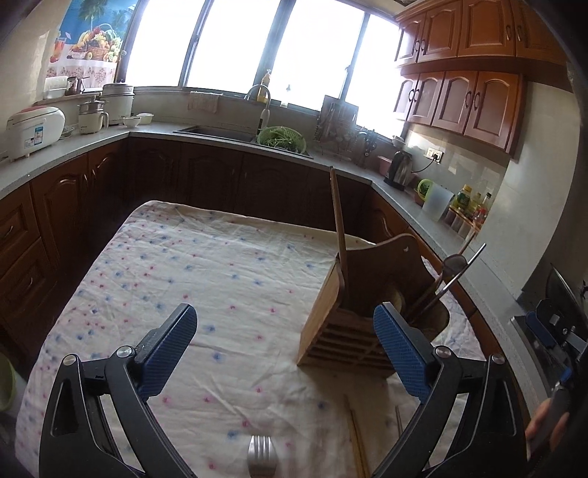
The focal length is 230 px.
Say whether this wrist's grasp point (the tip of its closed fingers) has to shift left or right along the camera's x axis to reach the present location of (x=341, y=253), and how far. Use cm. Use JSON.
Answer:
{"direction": "right", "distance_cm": 6.1}

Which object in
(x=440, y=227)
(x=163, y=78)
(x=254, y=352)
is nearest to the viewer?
(x=254, y=352)

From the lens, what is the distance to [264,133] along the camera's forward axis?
132.5 centimetres

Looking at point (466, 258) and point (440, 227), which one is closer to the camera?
point (466, 258)

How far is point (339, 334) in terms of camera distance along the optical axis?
21.8 centimetres

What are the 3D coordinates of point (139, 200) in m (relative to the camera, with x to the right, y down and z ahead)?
(-0.885, -0.250, 1.191)

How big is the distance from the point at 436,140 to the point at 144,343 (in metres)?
1.906

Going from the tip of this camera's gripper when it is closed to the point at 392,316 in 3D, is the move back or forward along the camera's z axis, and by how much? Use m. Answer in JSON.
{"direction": "back", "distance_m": 0.038}

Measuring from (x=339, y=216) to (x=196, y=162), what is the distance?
43.13 inches

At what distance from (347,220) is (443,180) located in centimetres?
76.6

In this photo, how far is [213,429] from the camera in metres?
0.163

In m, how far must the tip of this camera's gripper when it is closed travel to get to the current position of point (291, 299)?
0.234

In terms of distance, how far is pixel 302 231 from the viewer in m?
0.510

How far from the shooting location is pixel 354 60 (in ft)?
4.463

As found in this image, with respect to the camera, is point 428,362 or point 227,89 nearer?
point 428,362

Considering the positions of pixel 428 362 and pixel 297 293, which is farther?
pixel 297 293

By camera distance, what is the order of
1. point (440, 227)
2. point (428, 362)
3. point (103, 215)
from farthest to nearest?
point (103, 215)
point (440, 227)
point (428, 362)

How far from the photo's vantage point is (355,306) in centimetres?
25.7

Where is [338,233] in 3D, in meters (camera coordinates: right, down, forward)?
(0.057, -0.008, 0.228)

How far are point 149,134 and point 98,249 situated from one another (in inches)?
27.10

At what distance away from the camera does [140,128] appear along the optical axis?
42.43 inches

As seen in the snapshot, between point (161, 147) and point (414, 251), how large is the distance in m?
1.264

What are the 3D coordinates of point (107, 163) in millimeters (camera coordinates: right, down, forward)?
(-908, -405, 863)

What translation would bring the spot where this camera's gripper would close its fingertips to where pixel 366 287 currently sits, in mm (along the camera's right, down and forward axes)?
(98, 19, 118)

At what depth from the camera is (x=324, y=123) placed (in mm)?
1347

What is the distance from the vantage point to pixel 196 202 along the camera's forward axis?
1.220m

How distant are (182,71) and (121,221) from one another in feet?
4.335
